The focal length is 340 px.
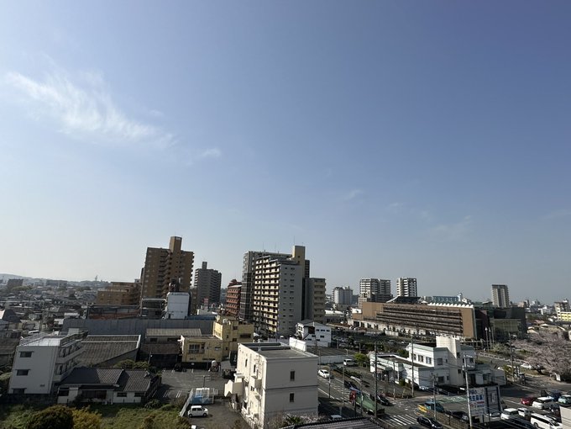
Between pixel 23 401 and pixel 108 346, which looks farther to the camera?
pixel 108 346

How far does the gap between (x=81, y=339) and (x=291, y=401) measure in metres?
34.6

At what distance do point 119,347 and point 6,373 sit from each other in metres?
15.1

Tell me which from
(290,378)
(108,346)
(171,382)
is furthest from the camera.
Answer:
(108,346)

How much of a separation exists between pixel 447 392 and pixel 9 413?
50.6 m

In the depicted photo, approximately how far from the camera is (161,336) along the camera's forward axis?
66125mm

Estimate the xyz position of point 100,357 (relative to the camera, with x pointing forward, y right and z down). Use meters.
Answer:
(52.47, -28.44, 21.86)

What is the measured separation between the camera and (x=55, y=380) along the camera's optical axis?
1534 inches

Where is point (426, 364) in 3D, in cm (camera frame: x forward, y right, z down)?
(5019, 2079, 2202)

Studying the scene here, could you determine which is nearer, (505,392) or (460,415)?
(460,415)

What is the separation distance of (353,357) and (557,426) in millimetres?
37950

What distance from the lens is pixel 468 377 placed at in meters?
48.2

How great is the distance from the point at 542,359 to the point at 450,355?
78.4 feet

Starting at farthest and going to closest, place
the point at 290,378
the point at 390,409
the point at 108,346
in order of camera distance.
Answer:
the point at 108,346 > the point at 390,409 > the point at 290,378

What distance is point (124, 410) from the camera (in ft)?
115

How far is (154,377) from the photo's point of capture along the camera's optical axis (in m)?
42.2

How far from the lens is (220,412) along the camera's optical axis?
116ft

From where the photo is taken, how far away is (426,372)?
157ft

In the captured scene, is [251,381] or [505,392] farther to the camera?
[505,392]

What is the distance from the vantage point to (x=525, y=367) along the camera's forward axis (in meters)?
66.3

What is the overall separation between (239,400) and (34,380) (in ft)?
76.2

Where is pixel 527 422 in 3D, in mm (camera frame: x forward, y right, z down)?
(33906, 24043, 20626)

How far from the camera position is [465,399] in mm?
42031
